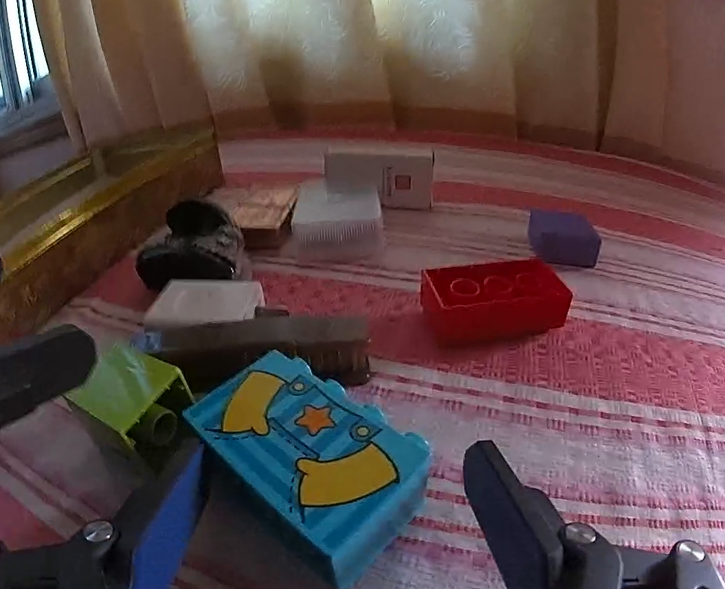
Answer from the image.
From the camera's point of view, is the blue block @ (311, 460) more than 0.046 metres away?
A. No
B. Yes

B

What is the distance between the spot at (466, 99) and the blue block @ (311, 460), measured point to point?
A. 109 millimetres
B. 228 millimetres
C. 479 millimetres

C

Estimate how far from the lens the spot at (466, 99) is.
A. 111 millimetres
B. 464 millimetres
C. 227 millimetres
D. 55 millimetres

B

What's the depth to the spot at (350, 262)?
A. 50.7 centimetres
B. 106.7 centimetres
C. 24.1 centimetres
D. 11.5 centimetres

C

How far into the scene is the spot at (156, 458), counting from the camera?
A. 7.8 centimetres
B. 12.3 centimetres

B

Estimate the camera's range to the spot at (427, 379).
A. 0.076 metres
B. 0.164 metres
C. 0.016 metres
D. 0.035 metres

B

